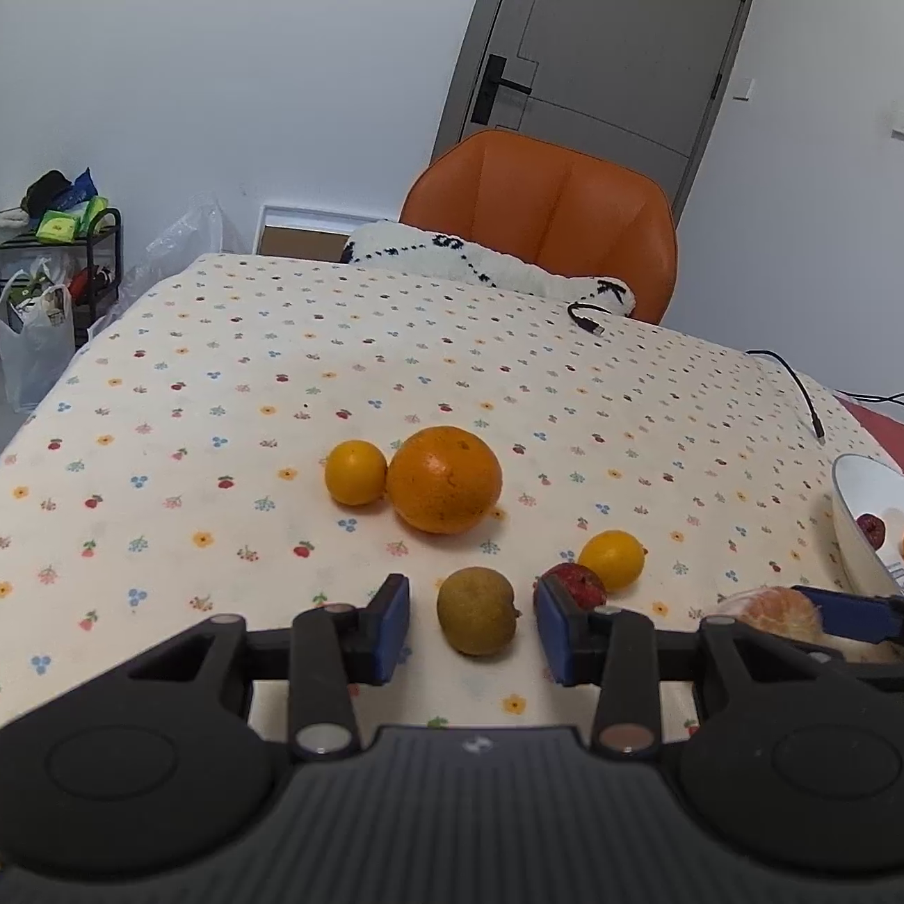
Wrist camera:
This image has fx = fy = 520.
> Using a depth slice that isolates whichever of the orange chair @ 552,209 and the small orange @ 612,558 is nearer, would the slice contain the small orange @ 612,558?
yes
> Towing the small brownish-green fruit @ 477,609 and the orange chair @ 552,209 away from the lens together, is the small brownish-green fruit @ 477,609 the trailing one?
yes
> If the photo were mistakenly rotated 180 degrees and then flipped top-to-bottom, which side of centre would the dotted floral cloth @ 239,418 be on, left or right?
right
